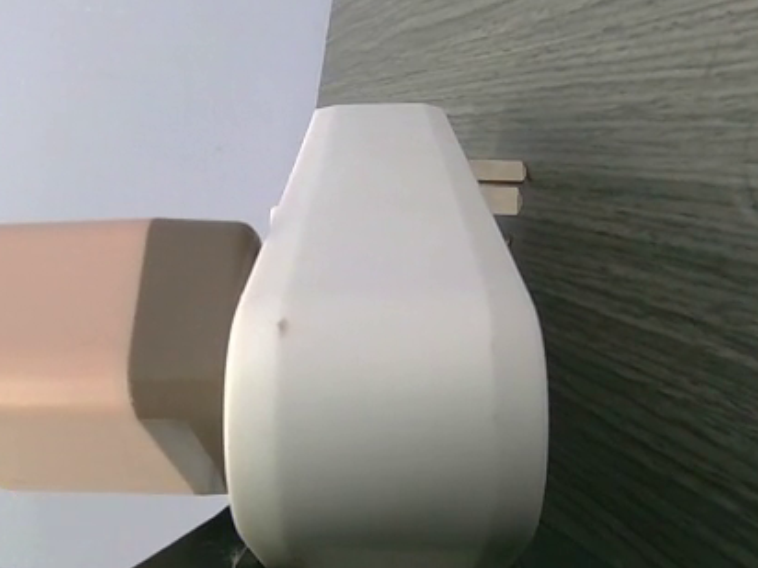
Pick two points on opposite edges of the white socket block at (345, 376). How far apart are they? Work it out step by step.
True size ≈ 3.4 cm
Edges: (227, 376), (545, 376)
Size in the image = 545 − 227 = 318 px
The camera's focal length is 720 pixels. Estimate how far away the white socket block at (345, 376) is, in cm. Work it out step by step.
Depth = focal length × true size / size in the image = 720 × 3.4 / 318 = 7.7 cm
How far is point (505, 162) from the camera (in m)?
0.17
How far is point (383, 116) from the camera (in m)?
0.13
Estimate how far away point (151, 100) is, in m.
0.37
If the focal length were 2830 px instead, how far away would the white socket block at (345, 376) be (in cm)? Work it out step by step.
Depth = focal length × true size / size in the image = 2830 × 3.4 / 318 = 30.3 cm
